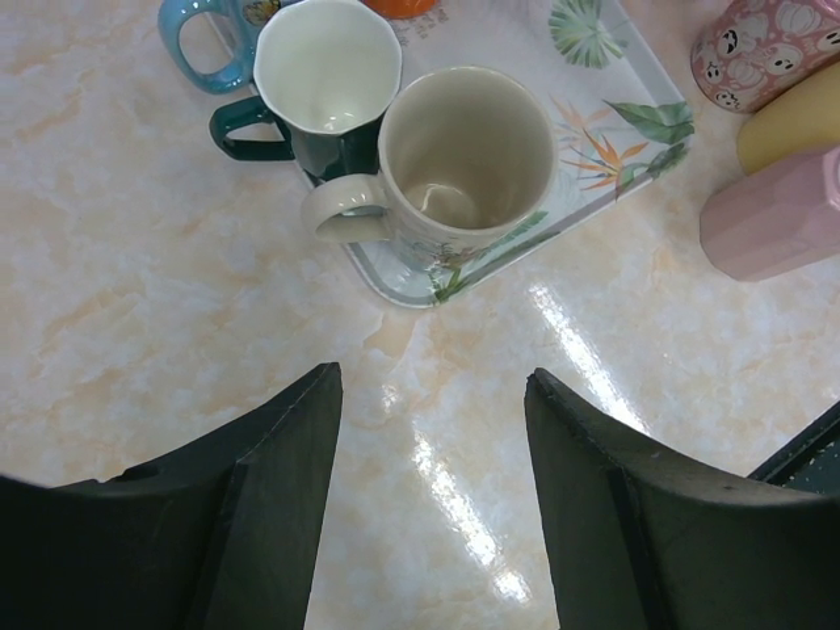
Input: To extend this photo's scene beyond the gripper, continuing away from the blue mug seen at (214, 84), should I add canvas on the left or right edge?
(A) right
(B) left
Output: A
Input: In photo terms, if a rope tied to the blue mug seen at (214, 84) is pulled rightwards, does the blue mug seen at (214, 84) move away from the centre or toward the centre?
(A) away from the centre
(B) toward the centre
Output: B
Input: If a grasp were aimed at the exact centre of this view, on which side of the gripper would the pink mug seen at (763, 46) be, right or left?
(A) left
(B) right
Output: B
